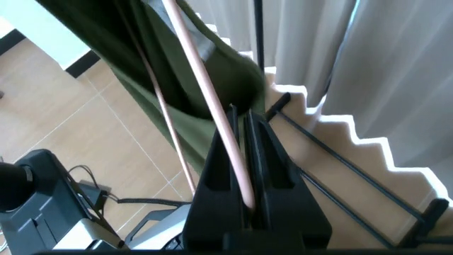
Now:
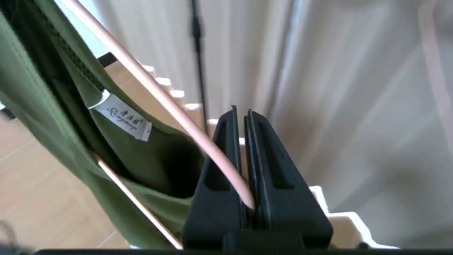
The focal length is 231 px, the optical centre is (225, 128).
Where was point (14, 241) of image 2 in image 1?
[96, 182]
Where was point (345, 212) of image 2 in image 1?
[418, 167]
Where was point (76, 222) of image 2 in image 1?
[141, 167]
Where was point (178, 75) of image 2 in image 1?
[227, 18]
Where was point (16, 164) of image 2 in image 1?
[86, 117]
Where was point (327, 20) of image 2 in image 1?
out of view
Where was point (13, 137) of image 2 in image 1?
[80, 93]
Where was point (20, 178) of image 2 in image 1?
[90, 129]
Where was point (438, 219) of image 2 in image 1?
out of view
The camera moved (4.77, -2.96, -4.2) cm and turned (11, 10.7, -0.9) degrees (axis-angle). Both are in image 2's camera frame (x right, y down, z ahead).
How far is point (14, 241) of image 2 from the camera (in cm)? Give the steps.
Match in image 1: (96, 182)
Lens distortion: small
Corrected for the turn = (96, 182) rotated by (-11, -10.7, 0.9) degrees = (18, 241)
Disparity in x = 18 − 14 = 4 px, too small to triangulate
Estimated depth ≈ 103.0 cm
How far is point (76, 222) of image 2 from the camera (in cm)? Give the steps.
Match in image 1: (141, 167)
Lens distortion: small
Corrected for the turn = (141, 167) rotated by (-11, -10.7, 0.9) degrees = (80, 219)
Disparity in x = 80 − 76 = 4 px, too small to triangulate
Estimated depth ≈ 104.6 cm
